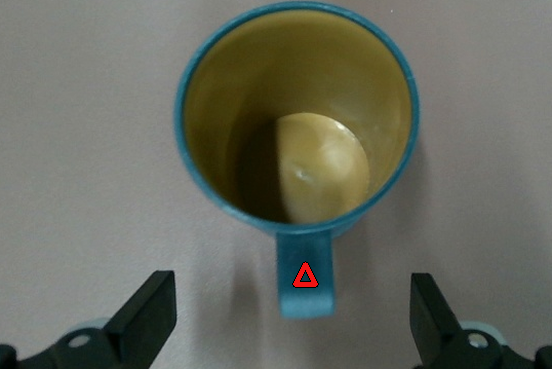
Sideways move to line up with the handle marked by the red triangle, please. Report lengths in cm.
Right 0.5 cm.
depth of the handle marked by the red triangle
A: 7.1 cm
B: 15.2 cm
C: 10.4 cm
B
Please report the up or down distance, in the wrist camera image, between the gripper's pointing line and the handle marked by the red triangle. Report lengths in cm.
Up 0.7 cm.
